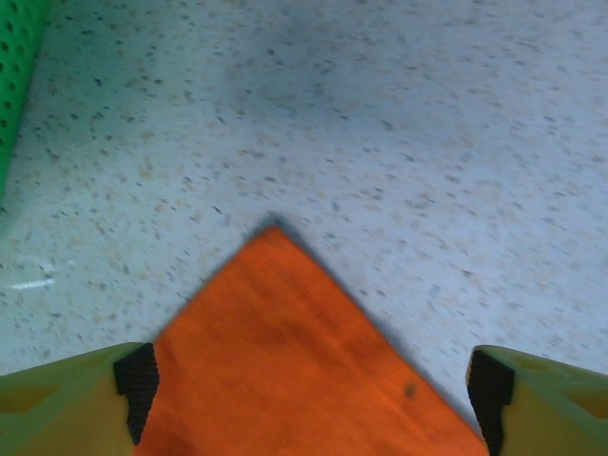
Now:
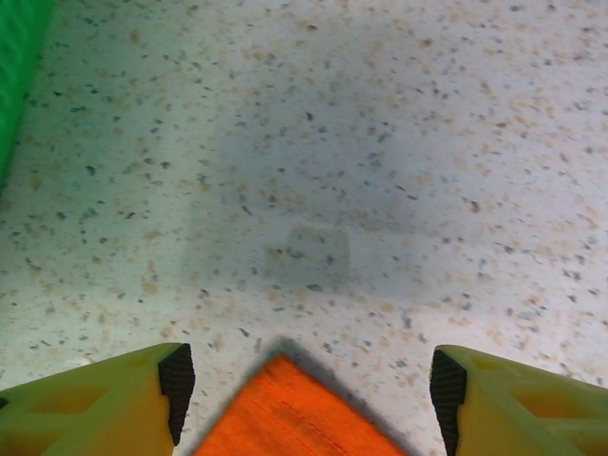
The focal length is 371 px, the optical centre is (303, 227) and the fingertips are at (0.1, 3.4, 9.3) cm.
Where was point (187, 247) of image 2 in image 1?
[175, 145]
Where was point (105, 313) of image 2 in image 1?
[111, 193]
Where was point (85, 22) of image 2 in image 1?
out of view
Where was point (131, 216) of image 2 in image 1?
[131, 120]
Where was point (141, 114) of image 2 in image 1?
[138, 40]
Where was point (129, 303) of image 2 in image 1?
[129, 185]
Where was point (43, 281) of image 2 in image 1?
[61, 167]
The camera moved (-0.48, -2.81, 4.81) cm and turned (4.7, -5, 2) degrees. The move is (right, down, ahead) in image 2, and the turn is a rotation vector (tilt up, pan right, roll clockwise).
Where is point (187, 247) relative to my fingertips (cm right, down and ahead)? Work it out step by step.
Same point in image 1: (175, 145)
Lens distortion: small
Without the rotation = (175, 145) rotated by (-4.7, 5, -2) degrees = (210, 182)
Disparity in y = 182 − 247 = -65 px
Pixels from centre = 182 − 227 = -45 px
Depth = (focal length × move down − pixels from centre × move ahead) ÷ disparity = (371 × (-2.81) − (-45) × 4.81) ÷ (-65) = (-1042.51 − (-216.45)) ÷ (-65) = -826.06 ÷ (-65) = 12.7 cm
Right of the camera = (x − centre x) × depth ÷ focal length = (187 − 303) × 12.7 ÷ 371 = -4.0 cm
Down from the camera = (y − centre y) × depth ÷ focal length = (247 − 227) × 12.7 ÷ 371 = 0.7 cm
Offset = (right, down, depth) − fingertips = (-4.0, 0.7, 12.7) − (0.1, 3.4, 9.3) = (-4.1, -2.7, 3.4) cm
Would the fingertips close on that exact spot? no
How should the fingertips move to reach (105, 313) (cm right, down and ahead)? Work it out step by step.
Same point in image 1: (111, 193)
Lens distortion: small
Without the rotation = (111, 193) rotated by (-4.7, 5, -2) degrees = (150, 230)
Disparity in y = 230 − 313 = -83 px
Pixels from centre = 230 − 227 = 3 px
Depth = (focal length × move down − pixels from centre × move ahead) ÷ disparity = (371 × (-2.81) − 3 × 4.81) ÷ (-83) = (-1042.51 − 14.43) ÷ (-83) = -1056.94 ÷ (-83) = 12.7 cm
Right of the camera = (x − centre x) × depth ÷ focal length = (105 − 303) × 12.7 ÷ 371 = -6.8 cm
Down from the camera = (y − centre y) × depth ÷ focal length = (313 − 227) × 12.7 ÷ 371 = 2.9 cm
Offset = (right, down, depth) − fingertips = (-6.8, 2.9, 12.7) − (0.1, 3.4, 9.3) = (-6.9, -0.5, 3.4) cm
Would the fingertips close on that exact spot? no
